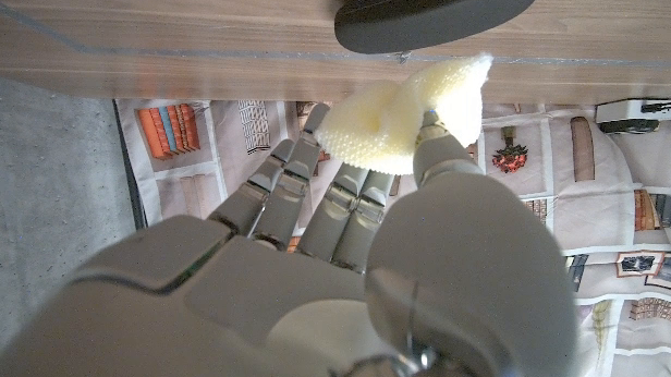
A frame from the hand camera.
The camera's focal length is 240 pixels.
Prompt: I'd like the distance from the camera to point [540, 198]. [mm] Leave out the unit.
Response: 657

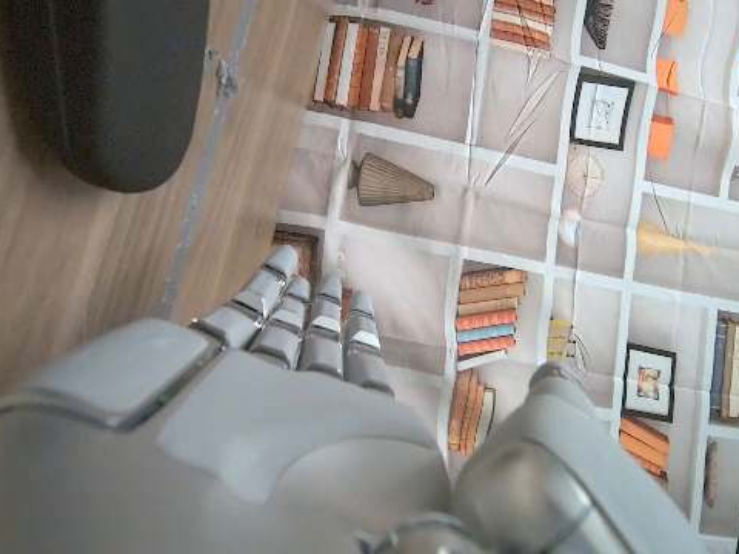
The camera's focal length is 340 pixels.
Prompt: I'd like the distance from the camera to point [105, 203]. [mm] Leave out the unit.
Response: 151

